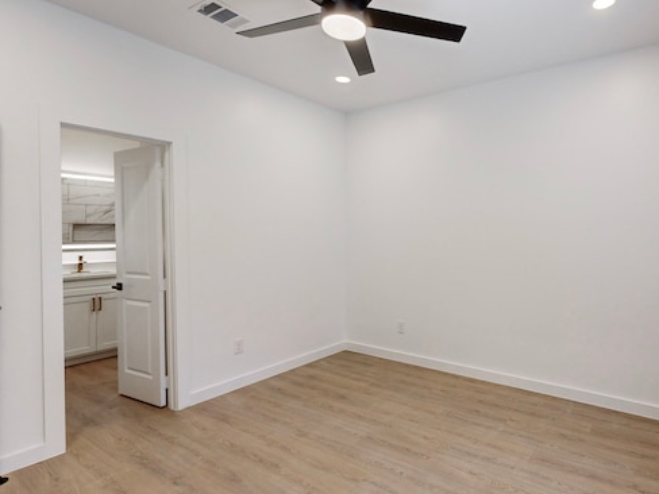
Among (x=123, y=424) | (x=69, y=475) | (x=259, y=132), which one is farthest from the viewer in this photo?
(x=259, y=132)

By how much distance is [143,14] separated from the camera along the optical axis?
9.10ft

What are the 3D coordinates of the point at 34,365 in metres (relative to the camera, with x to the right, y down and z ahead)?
(-1.81, 0.72, 2.68)

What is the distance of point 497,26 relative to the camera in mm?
2785

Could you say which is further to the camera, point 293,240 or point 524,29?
point 293,240

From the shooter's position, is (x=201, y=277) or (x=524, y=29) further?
(x=201, y=277)

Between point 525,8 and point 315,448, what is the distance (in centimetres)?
320

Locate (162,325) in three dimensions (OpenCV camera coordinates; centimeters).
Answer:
(-134, 63, 344)

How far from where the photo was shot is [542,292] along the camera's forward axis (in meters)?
3.56

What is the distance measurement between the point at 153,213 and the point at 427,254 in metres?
2.64

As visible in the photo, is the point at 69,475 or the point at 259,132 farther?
the point at 259,132

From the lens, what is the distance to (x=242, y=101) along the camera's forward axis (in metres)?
3.83

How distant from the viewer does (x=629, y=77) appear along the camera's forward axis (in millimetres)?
3063

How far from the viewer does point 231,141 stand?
12.3ft

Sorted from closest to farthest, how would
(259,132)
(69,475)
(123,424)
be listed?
(69,475) → (123,424) → (259,132)

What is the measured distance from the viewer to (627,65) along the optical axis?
10.1ft

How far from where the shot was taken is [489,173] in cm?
385

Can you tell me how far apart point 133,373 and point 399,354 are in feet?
8.57

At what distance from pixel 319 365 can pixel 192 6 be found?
3.47 metres

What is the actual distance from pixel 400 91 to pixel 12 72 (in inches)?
122

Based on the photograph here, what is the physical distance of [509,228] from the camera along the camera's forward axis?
3729 millimetres

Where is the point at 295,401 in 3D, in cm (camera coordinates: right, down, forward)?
(-28, 130, 354)

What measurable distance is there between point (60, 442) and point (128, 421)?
510 millimetres
